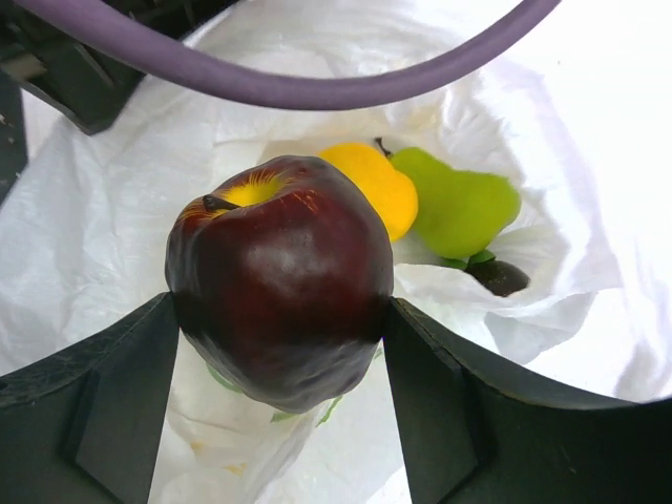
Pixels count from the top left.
I'm checking: the point at (170,184) further than 0.3 meters from the camera?
A. No
B. Yes
Answer: A. No
I'm checking: the point at (429,174) further than 0.67 meters from the camera?
A. Yes
B. No
Answer: B. No
I'm checking: the point at (464,444) further than 0.04 meters from the camera?
A. Yes
B. No
Answer: A. Yes
I'm checking: the point at (629,470) further than 0.08 meters from the camera?
A. No
B. Yes
Answer: A. No
I'm checking: the point at (226,427) further than 0.1 meters from the camera?
A. Yes
B. No
Answer: A. Yes
